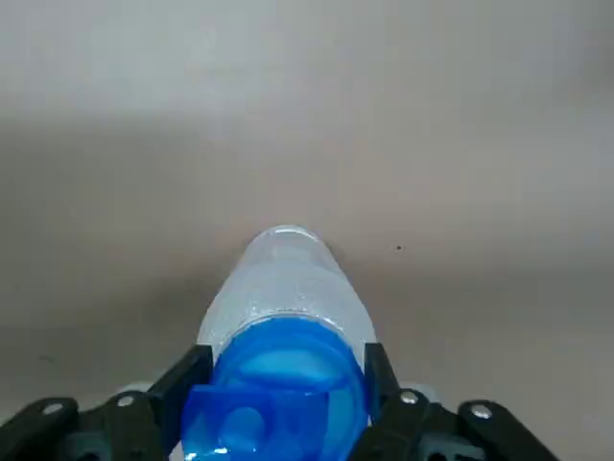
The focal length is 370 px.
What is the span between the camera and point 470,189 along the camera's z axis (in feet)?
1.174

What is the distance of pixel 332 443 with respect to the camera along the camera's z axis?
0.131 metres

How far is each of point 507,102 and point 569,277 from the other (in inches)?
7.21

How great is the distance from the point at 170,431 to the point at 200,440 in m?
0.048

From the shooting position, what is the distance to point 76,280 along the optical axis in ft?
1.247

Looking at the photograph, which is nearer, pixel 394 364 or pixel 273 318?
pixel 273 318

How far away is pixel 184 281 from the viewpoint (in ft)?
1.240

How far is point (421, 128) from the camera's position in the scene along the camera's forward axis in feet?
1.148

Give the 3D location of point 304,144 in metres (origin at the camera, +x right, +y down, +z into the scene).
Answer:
(-0.004, -0.087, 0.355)

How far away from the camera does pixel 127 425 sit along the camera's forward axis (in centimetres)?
9.0

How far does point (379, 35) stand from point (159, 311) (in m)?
0.344

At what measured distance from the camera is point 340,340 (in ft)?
0.497

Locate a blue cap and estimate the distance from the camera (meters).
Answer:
(275, 398), 0.127 meters

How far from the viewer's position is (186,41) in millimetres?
343

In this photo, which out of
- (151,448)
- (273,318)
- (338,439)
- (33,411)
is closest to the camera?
(151,448)

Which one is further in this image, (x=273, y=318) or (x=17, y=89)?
(x=17, y=89)

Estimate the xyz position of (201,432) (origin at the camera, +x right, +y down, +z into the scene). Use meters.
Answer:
(-0.035, 0.065, 0.123)

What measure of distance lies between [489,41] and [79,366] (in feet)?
1.712
